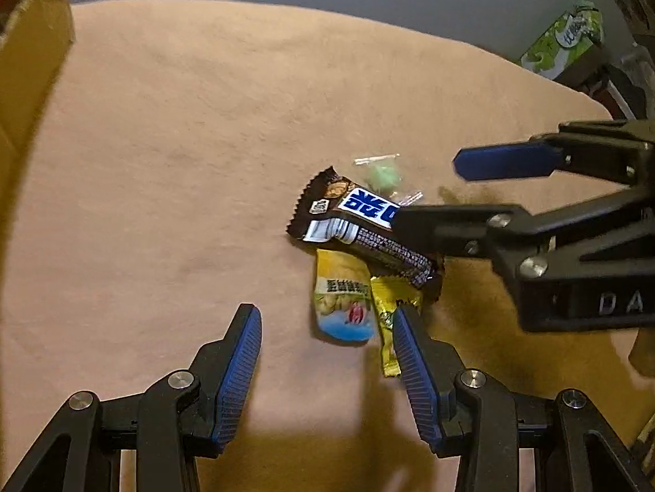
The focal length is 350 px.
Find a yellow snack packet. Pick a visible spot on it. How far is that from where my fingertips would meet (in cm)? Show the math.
Where the fingertips would meet: pixel (328, 309), depth ≈ 13.1 cm
Yellow snack packet: pixel (342, 300), depth ≈ 14.3 cm
Ahead = object depth - fingertip depth = 14.3 - 13.1 = 1.2 cm
Right of the fingertips ≈ 0.6 cm
Down from the fingertips ≈ -0.1 cm
Distance = √(ahead² + right² + down²) = √(1.2² + 0.6² + (-0.1)²) = 1.3 cm
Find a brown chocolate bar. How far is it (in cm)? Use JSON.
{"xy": [361, 231], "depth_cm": 15.6}
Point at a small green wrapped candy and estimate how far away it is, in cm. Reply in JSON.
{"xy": [381, 177], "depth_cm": 19.0}
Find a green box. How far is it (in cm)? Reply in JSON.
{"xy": [567, 37], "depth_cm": 62.7}
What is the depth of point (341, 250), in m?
0.160
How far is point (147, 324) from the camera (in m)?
0.128
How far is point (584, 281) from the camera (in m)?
0.068
